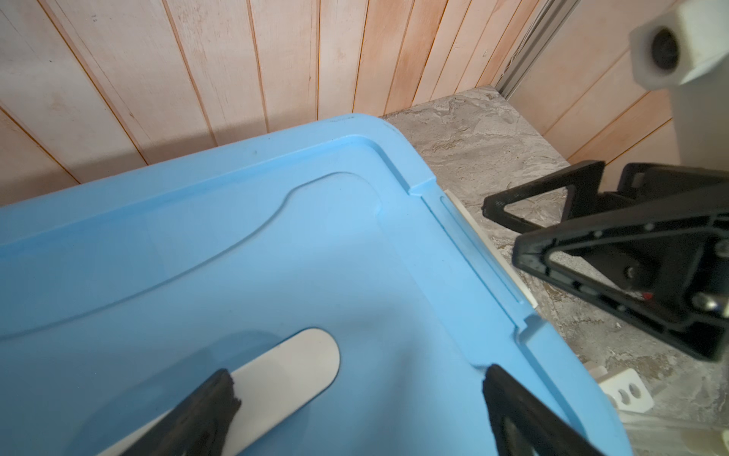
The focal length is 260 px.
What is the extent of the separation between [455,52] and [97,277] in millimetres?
541

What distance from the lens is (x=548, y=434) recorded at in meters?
0.063

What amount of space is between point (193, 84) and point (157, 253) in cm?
22.6

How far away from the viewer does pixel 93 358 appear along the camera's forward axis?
0.319ft

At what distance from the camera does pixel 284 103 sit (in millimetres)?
341

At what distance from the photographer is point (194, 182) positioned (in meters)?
0.134

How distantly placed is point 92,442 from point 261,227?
0.307 ft

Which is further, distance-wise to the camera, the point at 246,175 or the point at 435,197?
the point at 435,197

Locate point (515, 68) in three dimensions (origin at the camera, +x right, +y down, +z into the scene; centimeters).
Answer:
(34.9, -34.3, 56.0)

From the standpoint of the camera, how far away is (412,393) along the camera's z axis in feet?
0.371

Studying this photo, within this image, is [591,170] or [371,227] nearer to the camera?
[371,227]

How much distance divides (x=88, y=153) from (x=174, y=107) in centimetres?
9.3

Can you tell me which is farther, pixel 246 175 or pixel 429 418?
pixel 246 175

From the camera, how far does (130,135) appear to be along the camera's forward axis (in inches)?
10.55

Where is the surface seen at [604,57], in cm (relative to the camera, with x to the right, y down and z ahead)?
(45.1, -30.2, 46.4)

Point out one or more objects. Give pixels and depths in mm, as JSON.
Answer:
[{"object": "lid handle", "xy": [291, 379], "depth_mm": 104}]

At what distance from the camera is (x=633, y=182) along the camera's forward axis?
172 millimetres

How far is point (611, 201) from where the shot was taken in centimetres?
17.8
